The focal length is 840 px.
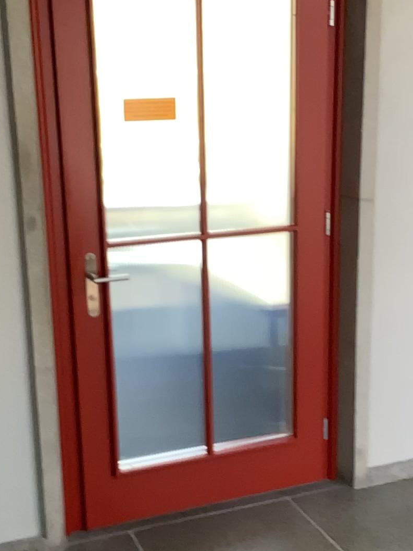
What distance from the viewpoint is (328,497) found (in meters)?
3.39

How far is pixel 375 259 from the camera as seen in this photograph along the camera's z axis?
334 centimetres

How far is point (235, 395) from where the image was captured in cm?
330

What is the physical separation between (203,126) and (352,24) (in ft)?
2.26

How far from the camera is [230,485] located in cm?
338

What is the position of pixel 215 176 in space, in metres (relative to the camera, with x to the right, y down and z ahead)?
(0.03, -0.36, 3.05)

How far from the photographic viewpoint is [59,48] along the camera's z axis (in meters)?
2.75

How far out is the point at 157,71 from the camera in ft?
9.59

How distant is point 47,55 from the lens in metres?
2.73

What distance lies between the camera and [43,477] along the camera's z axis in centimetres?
299

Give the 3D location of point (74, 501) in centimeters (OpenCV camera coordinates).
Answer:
(-49, 85, 312)

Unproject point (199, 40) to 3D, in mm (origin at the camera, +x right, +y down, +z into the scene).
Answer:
(-23, -819, 2934)

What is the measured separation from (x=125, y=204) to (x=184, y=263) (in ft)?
1.03

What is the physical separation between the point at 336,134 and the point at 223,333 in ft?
2.90

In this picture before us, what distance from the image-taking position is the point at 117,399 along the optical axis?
312 centimetres
